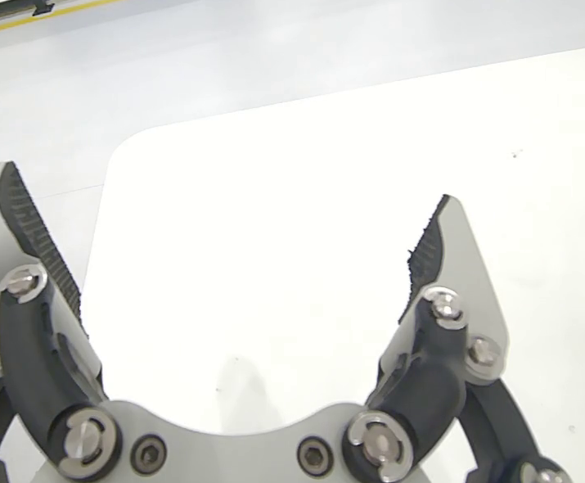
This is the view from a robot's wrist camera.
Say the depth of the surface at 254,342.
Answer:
28.5 cm.
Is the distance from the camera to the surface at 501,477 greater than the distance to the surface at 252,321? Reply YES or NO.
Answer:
NO.
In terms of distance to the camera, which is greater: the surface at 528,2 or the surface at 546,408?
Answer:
The surface at 528,2.
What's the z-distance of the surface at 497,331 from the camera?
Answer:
9.5 cm.
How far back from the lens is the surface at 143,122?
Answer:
145.9 cm.
